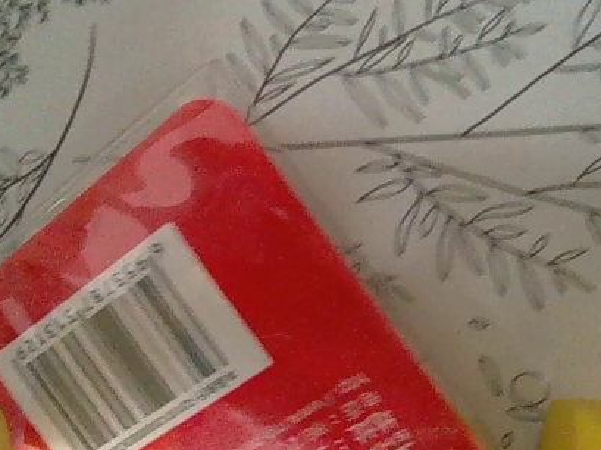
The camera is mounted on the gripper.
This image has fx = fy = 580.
- estimated width of the white barcode label (metres): 0.027
- the flat red pack at pixel (294,344) / the white barcode label at pixel (132,352) distance (metres): 0.026
